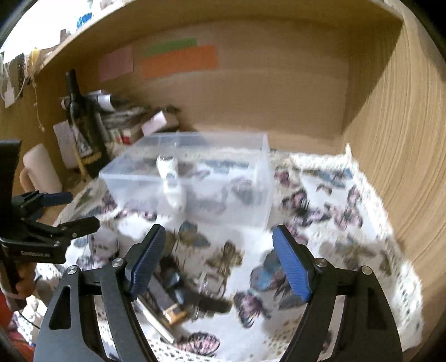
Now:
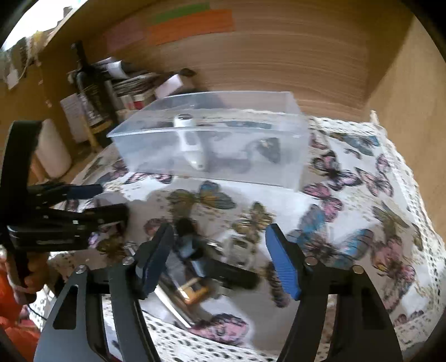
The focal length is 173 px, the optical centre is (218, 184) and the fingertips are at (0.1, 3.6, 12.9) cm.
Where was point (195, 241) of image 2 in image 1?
[176, 274]
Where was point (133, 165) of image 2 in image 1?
[120, 201]
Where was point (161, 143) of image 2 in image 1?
[146, 183]
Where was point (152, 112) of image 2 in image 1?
[138, 148]
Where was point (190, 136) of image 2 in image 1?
[171, 178]
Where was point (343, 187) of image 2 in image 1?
[310, 224]
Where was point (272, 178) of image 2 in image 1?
[244, 219]
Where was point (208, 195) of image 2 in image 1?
[187, 234]
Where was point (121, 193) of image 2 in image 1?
[111, 228]
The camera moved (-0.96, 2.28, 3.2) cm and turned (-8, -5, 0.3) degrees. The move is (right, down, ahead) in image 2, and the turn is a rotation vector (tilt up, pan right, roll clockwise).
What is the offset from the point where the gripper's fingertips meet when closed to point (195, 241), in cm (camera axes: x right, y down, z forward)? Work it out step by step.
In image 1: (176, 274)
Lens distortion: too large to triangulate
Estimated depth ≈ 13.4 cm
Right of the camera ≈ -1.9 cm
Down from the camera ≈ 4.6 cm
Offset = (right, down, depth) - fingertips = (-1.9, 4.6, 13.4) - (0.1, 3.6, 12.9) = (-2.0, 1.0, 0.5) cm
Between the fingers? maybe
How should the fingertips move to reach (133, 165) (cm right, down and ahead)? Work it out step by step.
In image 1: (120, 201)
Lens distortion: too large to triangulate
Estimated depth ≈ 24.0 cm
Right of the camera ≈ -13.1 cm
Down from the camera ≈ -2.9 cm
Offset = (right, down, depth) - fingertips = (-13.1, -2.9, 24.0) - (0.1, 3.6, 12.9) = (-13.2, -6.5, 11.1) cm
Between the fingers? no
